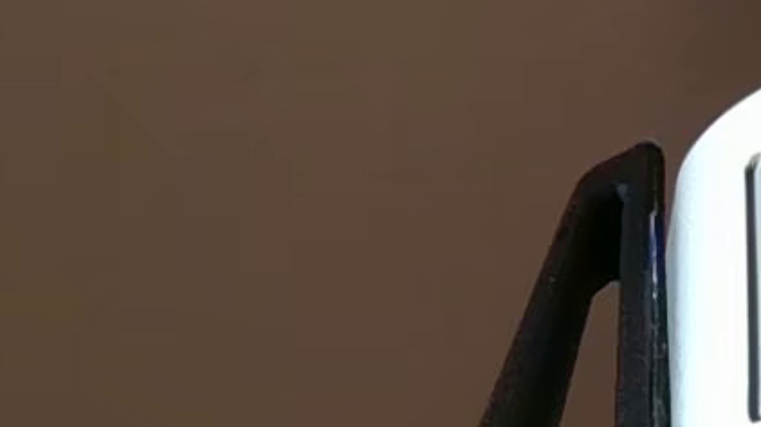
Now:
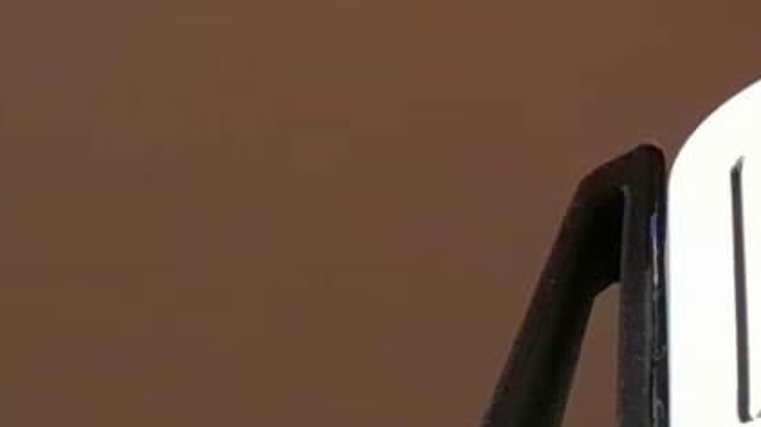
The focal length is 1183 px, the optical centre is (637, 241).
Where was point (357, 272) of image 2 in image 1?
[39, 11]
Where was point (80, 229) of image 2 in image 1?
out of view
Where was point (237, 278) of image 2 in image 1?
out of view
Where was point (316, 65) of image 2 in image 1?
out of view
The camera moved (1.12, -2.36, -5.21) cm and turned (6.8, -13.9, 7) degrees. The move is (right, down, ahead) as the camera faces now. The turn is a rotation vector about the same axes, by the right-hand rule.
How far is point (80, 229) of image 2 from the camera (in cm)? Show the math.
Match in image 1: out of view, so can't triangulate
Estimated depth ≈ 49.4 cm
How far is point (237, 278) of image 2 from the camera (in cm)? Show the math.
Match in image 1: out of view, so can't triangulate
Estimated depth ≈ 51.0 cm
